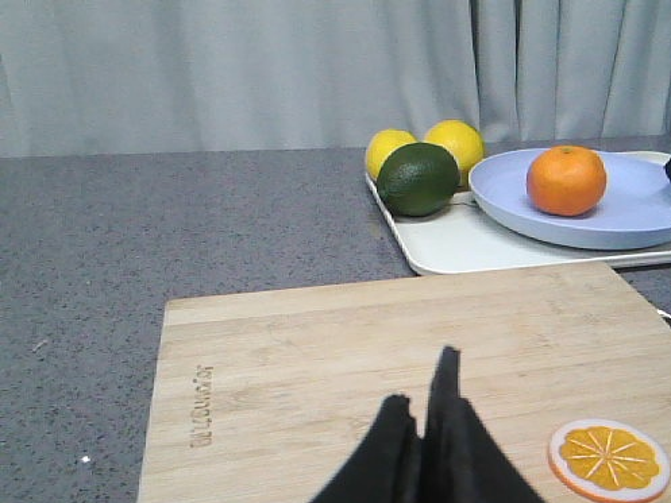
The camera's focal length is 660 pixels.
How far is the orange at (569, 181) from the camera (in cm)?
59.2
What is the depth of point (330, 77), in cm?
78.3
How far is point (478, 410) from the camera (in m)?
0.361
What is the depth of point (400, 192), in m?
0.602
